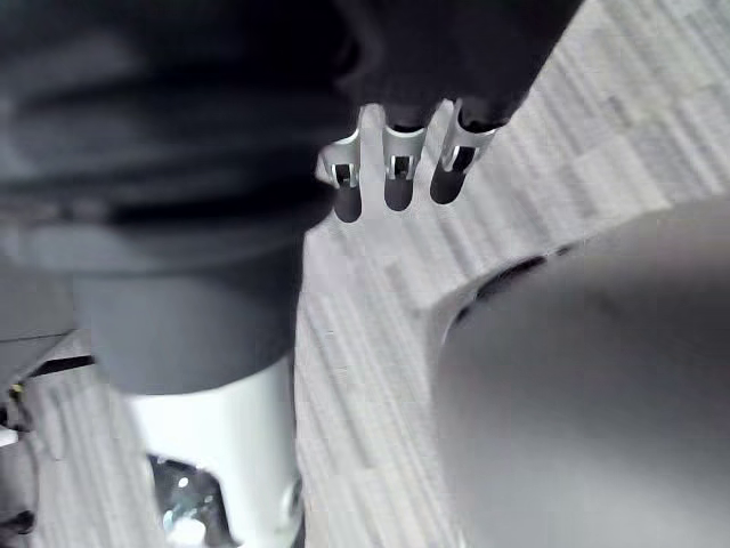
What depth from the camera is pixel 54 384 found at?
1.243 metres

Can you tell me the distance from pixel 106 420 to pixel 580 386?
1.374 m

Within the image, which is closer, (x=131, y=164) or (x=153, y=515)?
(x=131, y=164)

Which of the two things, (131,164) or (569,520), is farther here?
(569,520)

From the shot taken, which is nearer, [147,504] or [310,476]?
[310,476]

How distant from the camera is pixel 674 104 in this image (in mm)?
513

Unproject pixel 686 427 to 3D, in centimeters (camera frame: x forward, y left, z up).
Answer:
(5.8, -5.6, -2.4)

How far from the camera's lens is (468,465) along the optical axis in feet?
0.310

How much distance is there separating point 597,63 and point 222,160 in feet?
2.452

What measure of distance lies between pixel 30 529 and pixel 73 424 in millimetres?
479

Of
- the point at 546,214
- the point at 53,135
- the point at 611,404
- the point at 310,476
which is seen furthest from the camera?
the point at 310,476

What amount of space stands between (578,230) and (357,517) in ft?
2.172

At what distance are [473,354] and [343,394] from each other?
0.643 meters

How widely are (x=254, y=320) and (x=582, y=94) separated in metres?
0.717

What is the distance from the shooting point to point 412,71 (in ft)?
0.199

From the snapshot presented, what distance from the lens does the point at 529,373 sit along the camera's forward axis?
85mm

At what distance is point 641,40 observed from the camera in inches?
21.24

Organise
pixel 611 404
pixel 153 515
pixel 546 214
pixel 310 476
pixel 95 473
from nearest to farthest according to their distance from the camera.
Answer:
pixel 611 404 → pixel 546 214 → pixel 310 476 → pixel 153 515 → pixel 95 473

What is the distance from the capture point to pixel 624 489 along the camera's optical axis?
0.064 metres

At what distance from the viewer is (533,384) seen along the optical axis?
3.25 inches

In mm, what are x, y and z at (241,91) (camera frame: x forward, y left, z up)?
(50, 17, 28)

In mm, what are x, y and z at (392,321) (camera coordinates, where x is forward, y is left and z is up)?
(683, -72, -69)

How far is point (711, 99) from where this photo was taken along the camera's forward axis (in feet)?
1.616
